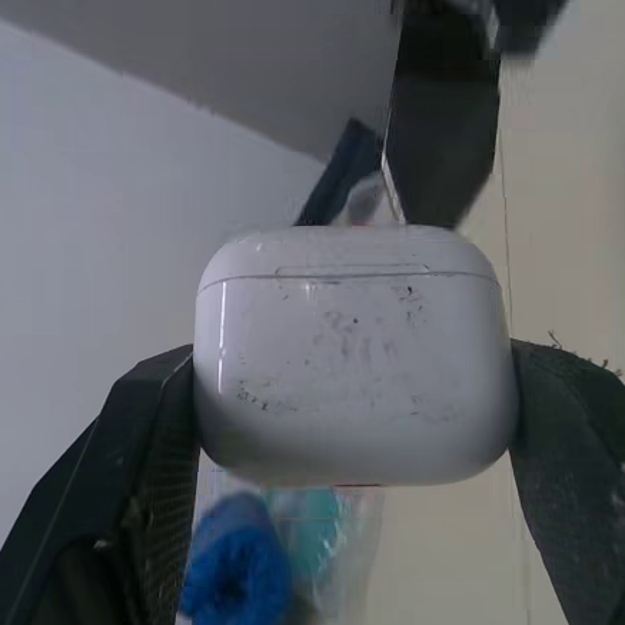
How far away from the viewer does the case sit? Depth: 85 mm.
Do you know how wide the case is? Best guess: 50 mm.
